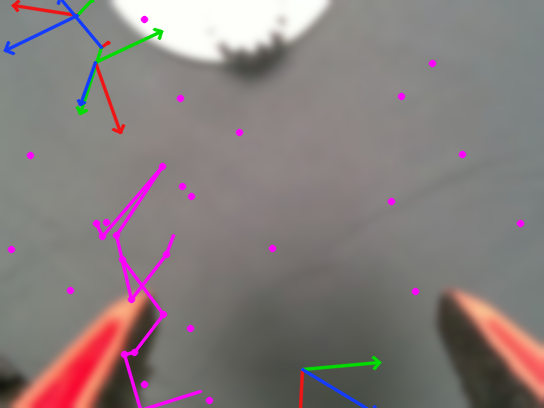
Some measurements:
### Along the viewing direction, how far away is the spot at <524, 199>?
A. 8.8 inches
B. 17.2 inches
A

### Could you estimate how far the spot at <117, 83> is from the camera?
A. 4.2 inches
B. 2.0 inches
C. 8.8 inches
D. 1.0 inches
C

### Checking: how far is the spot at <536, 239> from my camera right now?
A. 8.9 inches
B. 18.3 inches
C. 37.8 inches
A

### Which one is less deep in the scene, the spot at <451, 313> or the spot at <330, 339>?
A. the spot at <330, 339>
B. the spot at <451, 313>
B

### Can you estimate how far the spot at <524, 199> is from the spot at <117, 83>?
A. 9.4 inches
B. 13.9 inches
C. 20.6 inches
A

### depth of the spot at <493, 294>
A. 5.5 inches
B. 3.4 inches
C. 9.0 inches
C

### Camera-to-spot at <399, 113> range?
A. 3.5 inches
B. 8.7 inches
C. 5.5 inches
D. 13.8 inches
B

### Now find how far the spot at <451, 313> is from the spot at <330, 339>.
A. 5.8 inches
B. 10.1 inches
A

